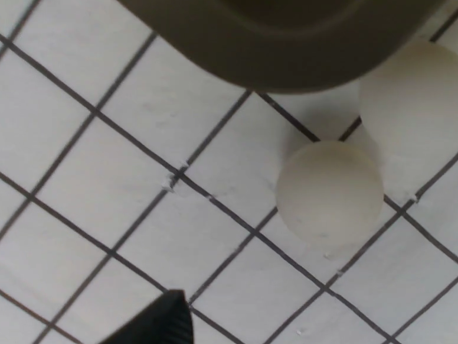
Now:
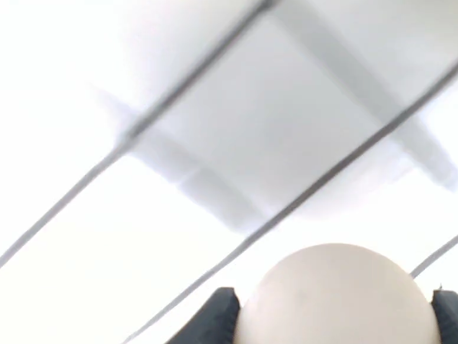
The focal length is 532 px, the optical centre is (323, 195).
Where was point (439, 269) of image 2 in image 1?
[374, 253]
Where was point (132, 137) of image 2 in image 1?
[172, 181]
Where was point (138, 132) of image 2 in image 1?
[175, 178]
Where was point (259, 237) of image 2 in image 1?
[253, 237]
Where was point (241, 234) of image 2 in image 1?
[241, 236]
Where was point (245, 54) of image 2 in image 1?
[227, 129]
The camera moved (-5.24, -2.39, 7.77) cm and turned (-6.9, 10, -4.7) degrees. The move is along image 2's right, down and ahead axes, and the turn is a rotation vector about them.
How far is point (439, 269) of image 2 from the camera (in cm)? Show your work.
Match in image 1: (374, 253)
Lens distortion: small
Without the rotation = (374, 253) rotated by (6.9, -10, 4.7) degrees = (279, 189)
Disparity in x = 279 - 439 = -160 px
Pixels from centre = 279 - 323 = -44 px
Depth = (focal length · move right - pixels from centre · move ahead) / disparity = (532 · (-5.24) - (-44) · 7.77) / (-160) = (-2787.68 - (-341.88)) / (-160) = -2445.8 / (-160) = 15.3 cm
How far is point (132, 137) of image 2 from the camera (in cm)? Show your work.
Match in image 1: (172, 181)
Lens distortion: small
Without the rotation = (172, 181) rotated by (6.9, -10, 4.7) degrees = (67, 96)
Disparity in x = 67 - 132 = -65 px
Pixels from centre = 67 - 323 = -256 px
Depth = (focal length · move right - pixels from centre · move ahead) / disparity = (532 · (-5.24) - (-256) · 7.77) / (-65) = (-2787.68 - (-1989.12)) / (-65) = -798.56 / (-65) = 12.3 cm
